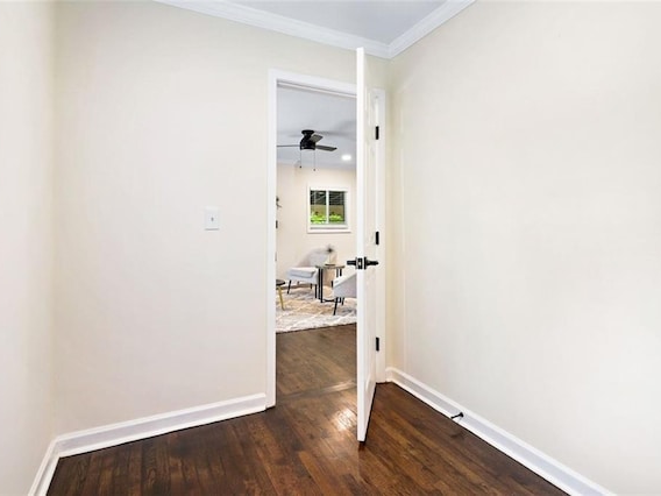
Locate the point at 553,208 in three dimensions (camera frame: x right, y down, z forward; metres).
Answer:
(1.00, -0.17, 1.64)

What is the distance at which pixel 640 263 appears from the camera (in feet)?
4.46

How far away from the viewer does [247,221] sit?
2.19 meters

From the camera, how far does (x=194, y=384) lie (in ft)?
6.79

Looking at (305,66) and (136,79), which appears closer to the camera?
(136,79)

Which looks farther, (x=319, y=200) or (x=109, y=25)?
(x=319, y=200)

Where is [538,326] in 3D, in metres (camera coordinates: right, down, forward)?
(0.98, 0.37, 1.72)

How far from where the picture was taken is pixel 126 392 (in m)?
1.90

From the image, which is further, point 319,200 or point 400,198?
point 319,200

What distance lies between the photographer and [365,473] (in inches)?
65.6

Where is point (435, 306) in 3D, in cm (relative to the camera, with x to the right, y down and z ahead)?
(67, 38, 232)

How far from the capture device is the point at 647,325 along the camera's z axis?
1345 mm

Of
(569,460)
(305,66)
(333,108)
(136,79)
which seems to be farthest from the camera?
(333,108)

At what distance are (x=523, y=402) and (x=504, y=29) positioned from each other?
6.12ft

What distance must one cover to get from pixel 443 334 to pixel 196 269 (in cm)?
156

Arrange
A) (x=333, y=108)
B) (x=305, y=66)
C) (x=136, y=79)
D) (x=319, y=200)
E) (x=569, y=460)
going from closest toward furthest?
1. (x=569, y=460)
2. (x=136, y=79)
3. (x=305, y=66)
4. (x=333, y=108)
5. (x=319, y=200)

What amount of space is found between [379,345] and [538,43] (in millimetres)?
2026

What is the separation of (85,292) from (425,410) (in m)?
2.06

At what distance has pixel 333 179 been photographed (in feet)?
25.0

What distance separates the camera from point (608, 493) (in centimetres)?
146

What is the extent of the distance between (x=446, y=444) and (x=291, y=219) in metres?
5.69

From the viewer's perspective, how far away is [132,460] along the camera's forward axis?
1732mm

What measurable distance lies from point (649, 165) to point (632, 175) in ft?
0.19
